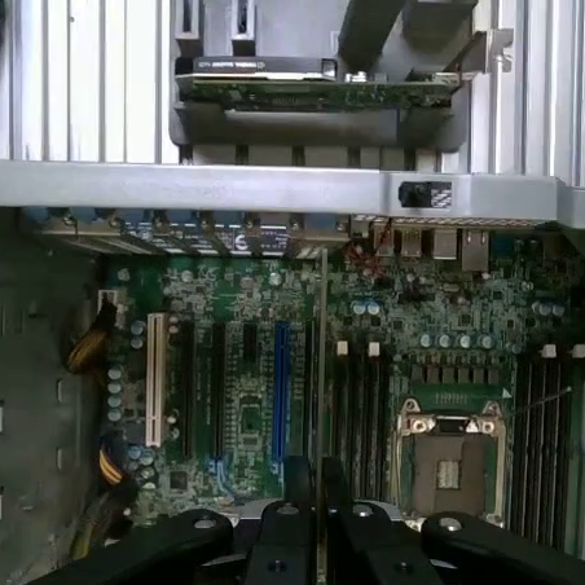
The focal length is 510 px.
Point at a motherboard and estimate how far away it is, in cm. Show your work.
Position in the image: (216, 348)
Endpoints: (105, 381), (516, 375)
Size in pixels = sqrt((516 - 105)**2 + (381 - 375)**2) = 411 px
True size ~ 27.7 cm
Distance from the camera = focal length * true size / size in pixels = 510 * 27.7 / 411 = 34.4 cm
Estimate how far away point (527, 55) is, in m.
0.362
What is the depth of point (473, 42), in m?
0.249
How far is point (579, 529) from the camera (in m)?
0.344
